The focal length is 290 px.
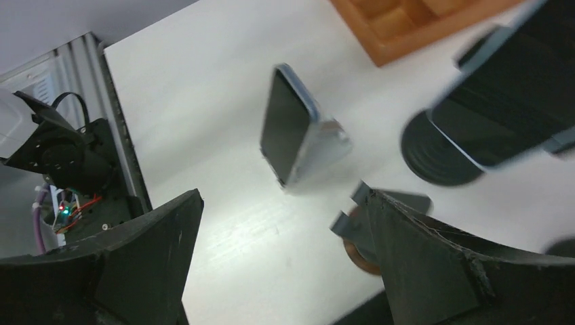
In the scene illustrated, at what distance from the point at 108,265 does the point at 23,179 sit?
1.791 ft

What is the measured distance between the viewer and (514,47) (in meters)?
0.173

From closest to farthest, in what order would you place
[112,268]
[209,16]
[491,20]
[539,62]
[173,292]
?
1. [112,268]
2. [173,292]
3. [539,62]
4. [491,20]
5. [209,16]

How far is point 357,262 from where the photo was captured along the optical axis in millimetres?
347

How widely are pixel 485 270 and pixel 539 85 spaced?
0.567 feet

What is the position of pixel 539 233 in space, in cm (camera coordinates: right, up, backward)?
(28.9, -8.0, -33.2)

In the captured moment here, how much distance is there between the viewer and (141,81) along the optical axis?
500 millimetres

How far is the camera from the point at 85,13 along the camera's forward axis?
1.750 feet

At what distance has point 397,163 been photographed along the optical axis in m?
0.384

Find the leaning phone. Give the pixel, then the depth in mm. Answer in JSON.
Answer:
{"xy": [287, 128], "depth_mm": 302}

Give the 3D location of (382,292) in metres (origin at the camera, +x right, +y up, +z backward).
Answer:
(0.111, -0.148, -0.334)

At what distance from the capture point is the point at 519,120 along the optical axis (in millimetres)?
195

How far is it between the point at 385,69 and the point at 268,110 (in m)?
0.215

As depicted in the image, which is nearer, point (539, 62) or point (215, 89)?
point (539, 62)

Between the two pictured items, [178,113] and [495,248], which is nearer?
[495,248]

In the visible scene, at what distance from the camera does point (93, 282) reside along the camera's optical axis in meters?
0.067

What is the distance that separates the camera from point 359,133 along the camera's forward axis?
40.7 centimetres

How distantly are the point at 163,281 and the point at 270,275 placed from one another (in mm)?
277
